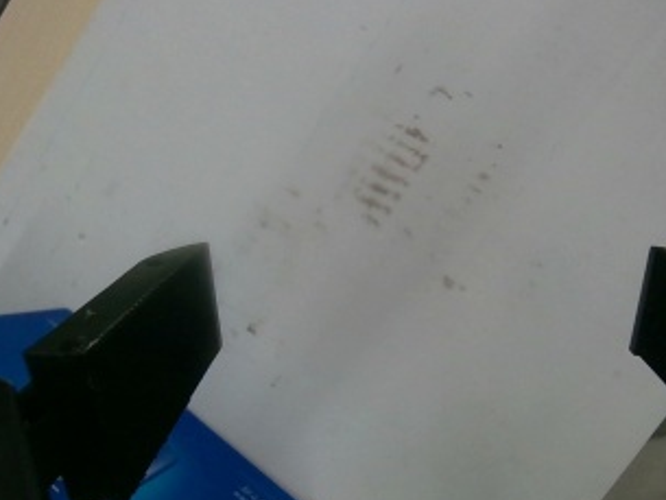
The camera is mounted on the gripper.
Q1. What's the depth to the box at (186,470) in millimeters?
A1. Roughly 314 mm.

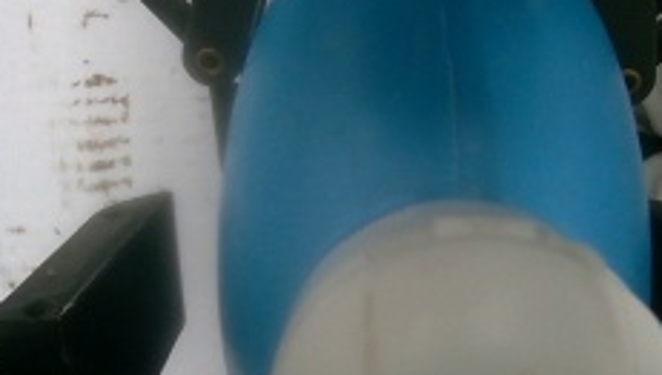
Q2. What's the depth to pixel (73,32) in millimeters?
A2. Roughly 332 mm.

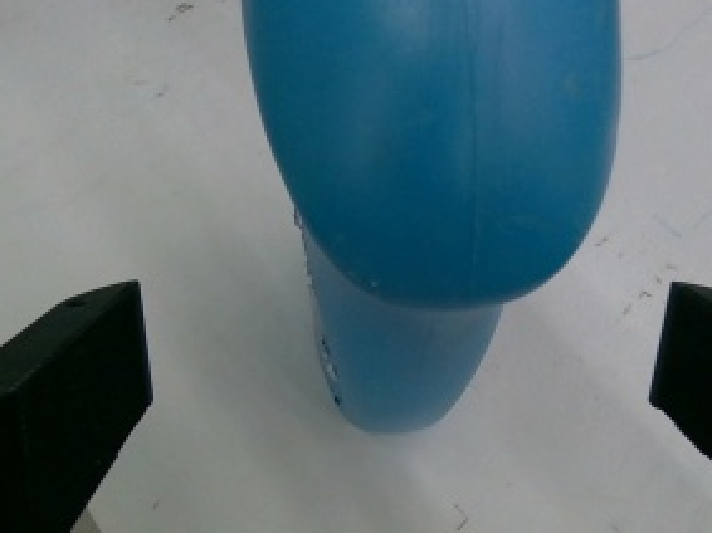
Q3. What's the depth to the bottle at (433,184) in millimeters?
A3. Roughly 67 mm.

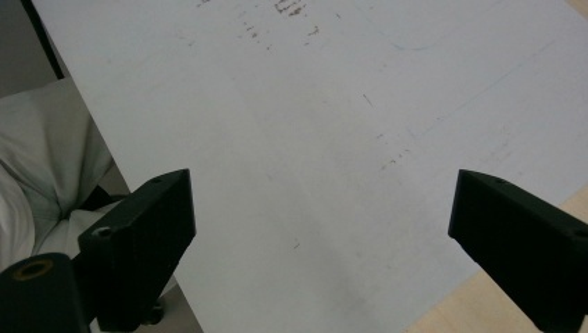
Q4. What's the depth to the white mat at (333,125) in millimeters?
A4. Roughly 293 mm.

